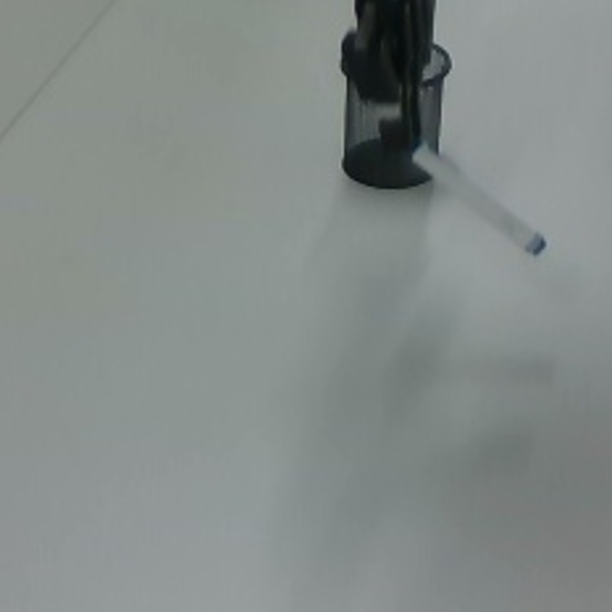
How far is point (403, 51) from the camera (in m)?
1.076
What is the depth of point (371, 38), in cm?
103.9
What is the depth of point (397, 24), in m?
1.070
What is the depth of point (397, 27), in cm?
107.2
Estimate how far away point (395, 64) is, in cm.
108.3
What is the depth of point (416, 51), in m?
1.103
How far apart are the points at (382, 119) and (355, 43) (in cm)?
8.0
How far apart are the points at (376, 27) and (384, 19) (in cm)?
0.7
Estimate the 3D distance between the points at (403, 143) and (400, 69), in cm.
5.4
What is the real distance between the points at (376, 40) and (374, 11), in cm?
2.7
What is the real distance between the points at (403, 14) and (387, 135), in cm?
8.7
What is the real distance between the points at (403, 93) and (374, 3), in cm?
7.0
